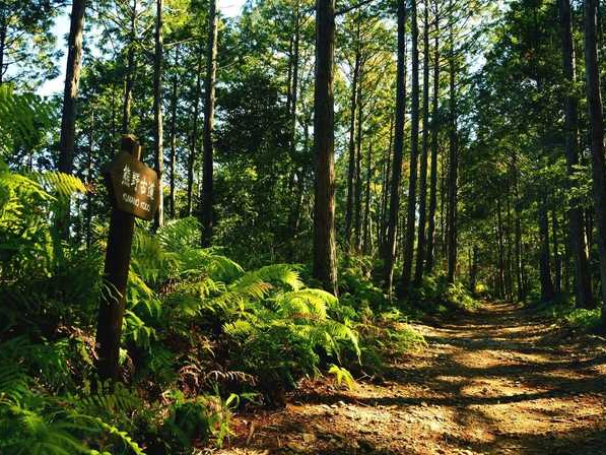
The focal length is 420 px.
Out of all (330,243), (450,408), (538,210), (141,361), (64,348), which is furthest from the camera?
(538,210)

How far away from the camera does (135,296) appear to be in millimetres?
3525

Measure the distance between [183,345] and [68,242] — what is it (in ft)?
4.30

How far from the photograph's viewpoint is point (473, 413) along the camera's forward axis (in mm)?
4639

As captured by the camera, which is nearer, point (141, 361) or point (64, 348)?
point (64, 348)

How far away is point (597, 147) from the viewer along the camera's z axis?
29.9 feet

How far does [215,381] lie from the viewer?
3741 mm

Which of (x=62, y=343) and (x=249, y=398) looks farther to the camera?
(x=249, y=398)

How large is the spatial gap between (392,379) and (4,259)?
4.68 metres

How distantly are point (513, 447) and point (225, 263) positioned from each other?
3.27 meters

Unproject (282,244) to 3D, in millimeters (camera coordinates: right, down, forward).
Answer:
(-604, 499, 12579)

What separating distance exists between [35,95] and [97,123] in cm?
2841

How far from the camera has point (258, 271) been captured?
180 inches

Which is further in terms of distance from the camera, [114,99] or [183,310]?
[114,99]

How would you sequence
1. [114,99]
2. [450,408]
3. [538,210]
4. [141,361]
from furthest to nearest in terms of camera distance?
[114,99]
[538,210]
[450,408]
[141,361]

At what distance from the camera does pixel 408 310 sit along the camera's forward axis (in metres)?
13.4

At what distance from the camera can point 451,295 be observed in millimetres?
19146

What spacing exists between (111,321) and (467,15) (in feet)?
61.7

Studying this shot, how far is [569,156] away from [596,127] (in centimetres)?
394

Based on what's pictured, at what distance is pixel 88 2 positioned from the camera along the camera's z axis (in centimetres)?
1393

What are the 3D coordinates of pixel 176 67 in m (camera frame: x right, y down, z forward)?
(-6.55, -8.26, 21.90)

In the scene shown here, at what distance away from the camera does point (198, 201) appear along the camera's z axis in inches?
978

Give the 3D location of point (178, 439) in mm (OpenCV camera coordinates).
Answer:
(-846, 1434, 2873)
